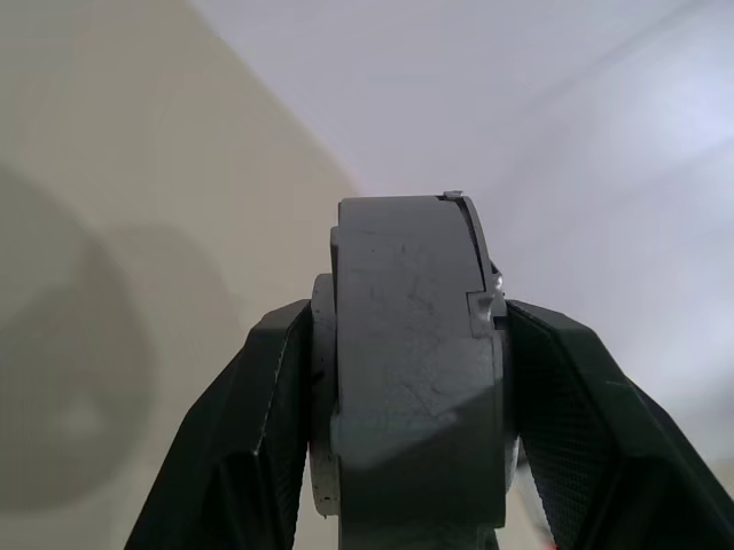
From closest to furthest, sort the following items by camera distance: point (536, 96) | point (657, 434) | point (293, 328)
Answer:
point (657, 434)
point (293, 328)
point (536, 96)

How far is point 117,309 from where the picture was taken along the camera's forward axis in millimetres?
209

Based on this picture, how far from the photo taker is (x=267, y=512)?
6.2cm

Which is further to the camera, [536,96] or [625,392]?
[536,96]

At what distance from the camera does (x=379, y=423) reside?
7.2 centimetres

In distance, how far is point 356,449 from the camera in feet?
0.236

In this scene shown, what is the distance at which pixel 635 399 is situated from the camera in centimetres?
6.3

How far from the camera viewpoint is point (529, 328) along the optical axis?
0.083 metres

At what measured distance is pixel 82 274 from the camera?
0.665ft

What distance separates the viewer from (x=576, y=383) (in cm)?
6.6

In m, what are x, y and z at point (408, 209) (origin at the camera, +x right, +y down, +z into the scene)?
(0.009, -0.015, 0.100)

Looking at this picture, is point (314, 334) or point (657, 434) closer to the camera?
point (657, 434)

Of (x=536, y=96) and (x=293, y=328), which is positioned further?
(x=536, y=96)

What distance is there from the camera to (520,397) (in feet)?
0.280

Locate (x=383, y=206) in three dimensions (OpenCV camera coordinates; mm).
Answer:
(4, -16, 101)

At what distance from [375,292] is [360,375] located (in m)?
0.016

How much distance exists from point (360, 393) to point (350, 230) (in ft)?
0.116

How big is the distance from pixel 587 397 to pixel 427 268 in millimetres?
36

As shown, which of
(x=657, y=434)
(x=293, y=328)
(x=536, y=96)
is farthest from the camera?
(x=536, y=96)

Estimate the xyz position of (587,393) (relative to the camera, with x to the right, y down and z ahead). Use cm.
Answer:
(3.2, 1.7, 6.4)

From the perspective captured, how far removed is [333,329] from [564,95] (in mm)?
517

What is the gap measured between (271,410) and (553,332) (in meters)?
0.048

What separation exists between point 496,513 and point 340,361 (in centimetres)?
3.6
